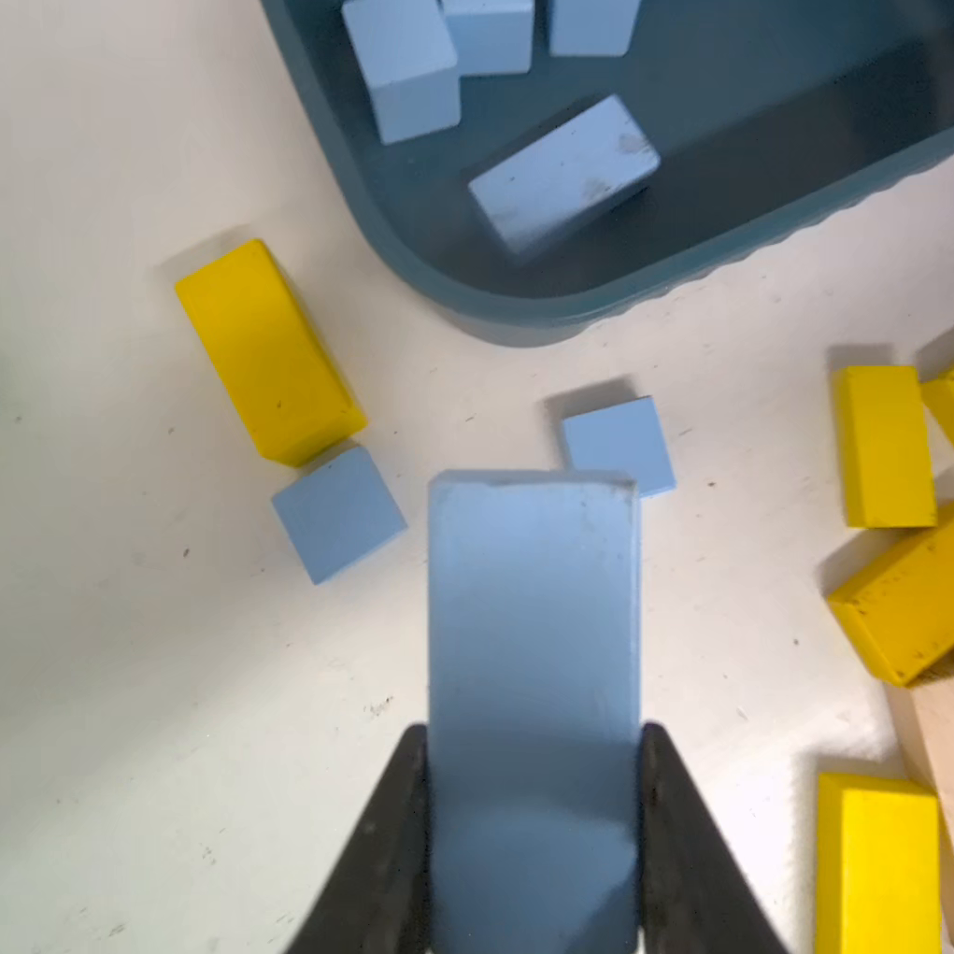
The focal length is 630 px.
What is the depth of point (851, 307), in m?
0.227
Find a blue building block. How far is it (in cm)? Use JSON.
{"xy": [533, 535], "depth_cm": 8.2}
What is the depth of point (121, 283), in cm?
21.2
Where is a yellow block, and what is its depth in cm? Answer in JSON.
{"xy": [291, 395], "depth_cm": 18.0}
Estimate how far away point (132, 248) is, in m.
0.215
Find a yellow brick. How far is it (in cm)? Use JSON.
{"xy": [951, 575], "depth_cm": 19.8}
